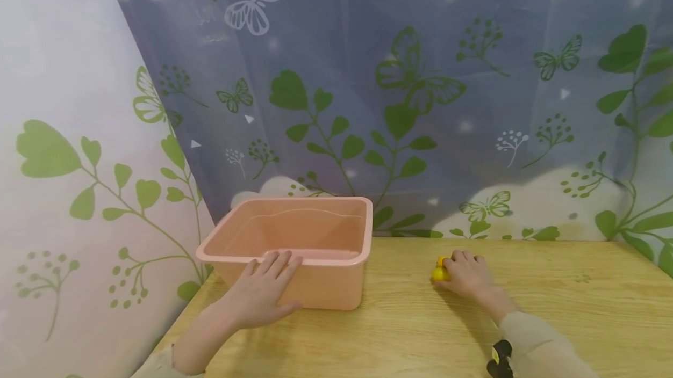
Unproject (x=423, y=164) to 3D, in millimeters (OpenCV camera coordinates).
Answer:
(190, -61, 592)

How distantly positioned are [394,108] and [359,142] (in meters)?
0.10

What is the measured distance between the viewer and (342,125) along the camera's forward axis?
0.57 metres

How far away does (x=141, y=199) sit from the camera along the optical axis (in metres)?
0.52

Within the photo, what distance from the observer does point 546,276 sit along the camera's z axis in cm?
56.6

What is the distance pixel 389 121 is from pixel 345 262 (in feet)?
1.05

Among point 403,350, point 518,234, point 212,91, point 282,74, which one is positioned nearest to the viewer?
point 403,350

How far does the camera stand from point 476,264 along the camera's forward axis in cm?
50.3

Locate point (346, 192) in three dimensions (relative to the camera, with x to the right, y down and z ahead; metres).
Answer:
(0.026, 0.010, 0.657)

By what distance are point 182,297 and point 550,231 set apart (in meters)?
0.86

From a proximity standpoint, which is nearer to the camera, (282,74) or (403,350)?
(403,350)

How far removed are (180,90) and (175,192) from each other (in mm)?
253

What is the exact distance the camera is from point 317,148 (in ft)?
1.94

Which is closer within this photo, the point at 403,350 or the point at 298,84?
the point at 403,350

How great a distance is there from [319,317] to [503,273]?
409mm

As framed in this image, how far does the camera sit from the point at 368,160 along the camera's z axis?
23.90 inches

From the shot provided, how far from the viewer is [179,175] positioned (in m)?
0.58

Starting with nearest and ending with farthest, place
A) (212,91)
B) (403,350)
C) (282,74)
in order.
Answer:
(403,350)
(282,74)
(212,91)

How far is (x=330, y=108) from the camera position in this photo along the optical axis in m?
0.55

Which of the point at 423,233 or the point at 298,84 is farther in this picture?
the point at 423,233

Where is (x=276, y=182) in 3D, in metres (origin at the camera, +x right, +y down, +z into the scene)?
(-0.149, -0.019, 0.676)

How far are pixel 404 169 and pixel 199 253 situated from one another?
45.3 cm

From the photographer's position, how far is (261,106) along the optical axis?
0.57 meters
